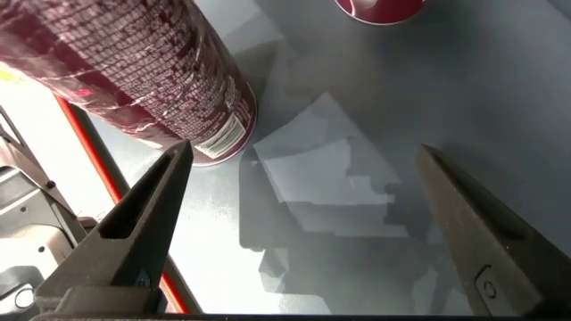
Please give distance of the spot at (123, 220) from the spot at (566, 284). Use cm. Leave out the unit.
11.1
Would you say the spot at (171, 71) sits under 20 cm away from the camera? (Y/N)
Y
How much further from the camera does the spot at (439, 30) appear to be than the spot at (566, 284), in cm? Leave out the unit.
14.4
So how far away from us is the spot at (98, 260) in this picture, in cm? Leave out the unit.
6.9
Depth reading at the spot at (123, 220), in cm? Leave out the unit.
8.3
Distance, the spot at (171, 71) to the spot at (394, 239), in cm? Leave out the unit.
15.5
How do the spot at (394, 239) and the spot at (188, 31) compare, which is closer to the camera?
spot at (188, 31)
